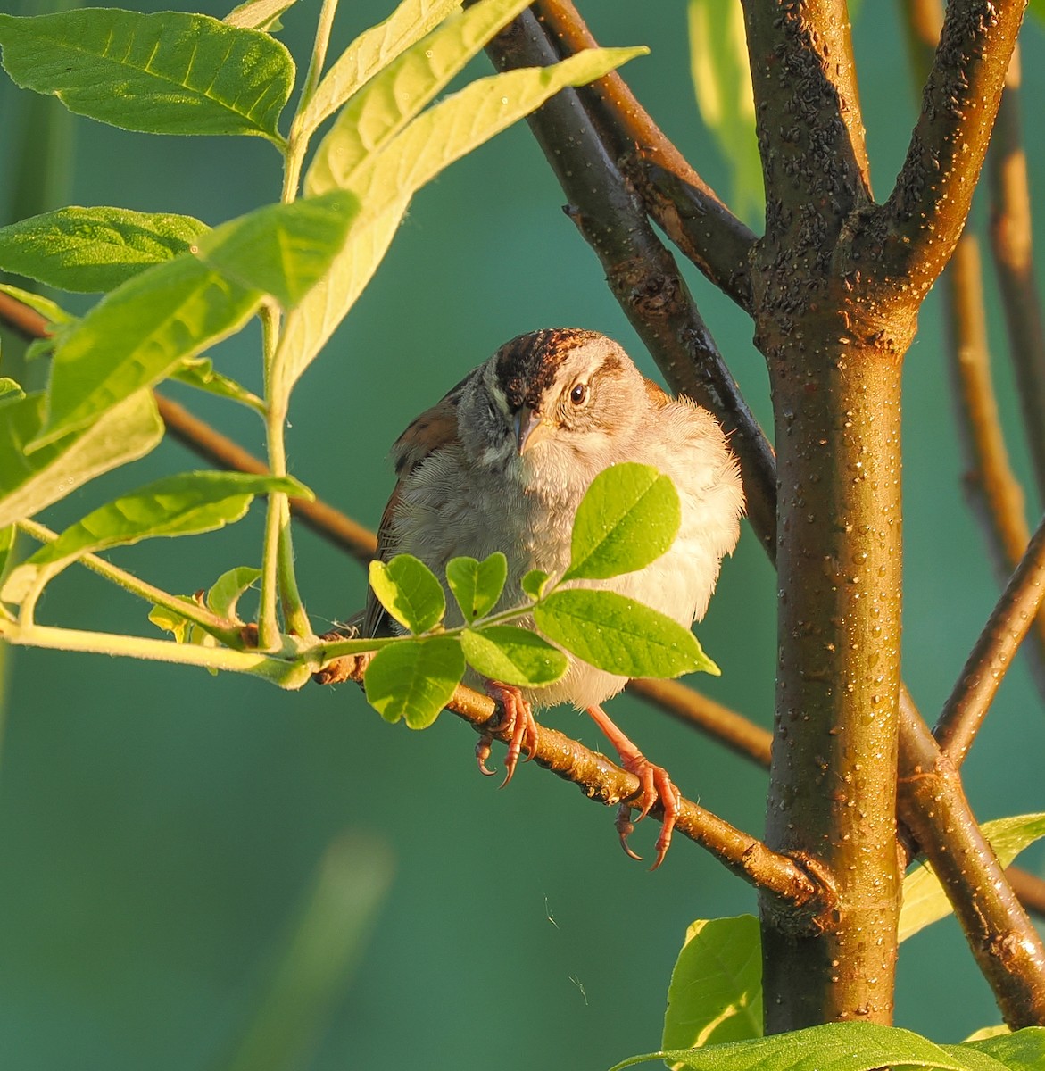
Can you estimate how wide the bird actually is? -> 6.2 centimetres
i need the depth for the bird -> 32.7 centimetres
